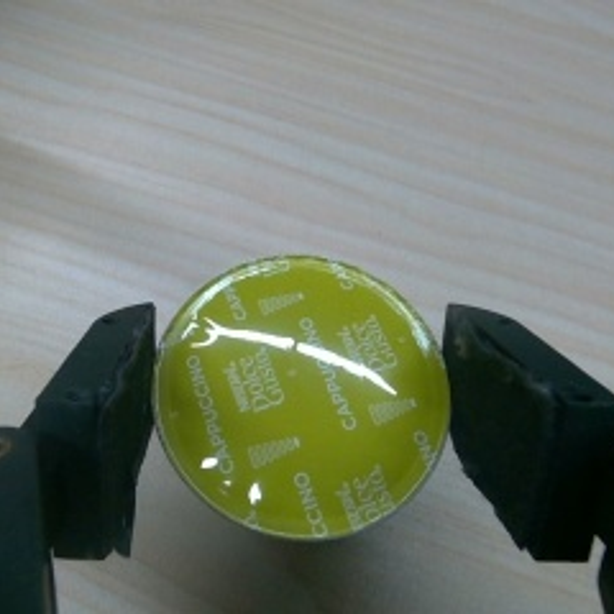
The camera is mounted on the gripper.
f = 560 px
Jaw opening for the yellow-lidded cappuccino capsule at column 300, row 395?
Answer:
1.7 in or so.
